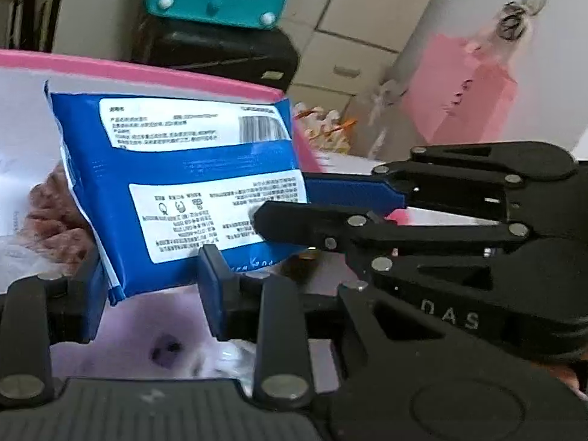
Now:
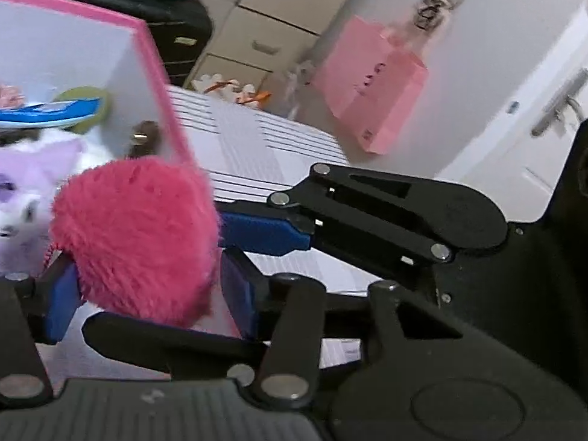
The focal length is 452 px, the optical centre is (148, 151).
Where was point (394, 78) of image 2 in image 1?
[483, 94]
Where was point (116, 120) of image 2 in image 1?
hidden
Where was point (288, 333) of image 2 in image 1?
on the gripper
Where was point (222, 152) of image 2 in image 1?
hidden
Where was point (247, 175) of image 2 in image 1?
hidden
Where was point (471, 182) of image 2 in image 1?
hidden
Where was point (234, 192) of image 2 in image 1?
hidden
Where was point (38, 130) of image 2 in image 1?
hidden
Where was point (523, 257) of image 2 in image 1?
on the gripper
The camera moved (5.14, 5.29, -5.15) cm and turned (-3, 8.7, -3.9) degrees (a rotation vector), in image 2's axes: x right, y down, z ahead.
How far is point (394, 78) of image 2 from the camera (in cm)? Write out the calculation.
Same point in image 1: (483, 94)
Lens distortion: too large to triangulate
Depth by eye ~ 98.9 cm
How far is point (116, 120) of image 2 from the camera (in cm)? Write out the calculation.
Same point in image 1: hidden, so can't triangulate
Depth by eye ~ 38.0 cm
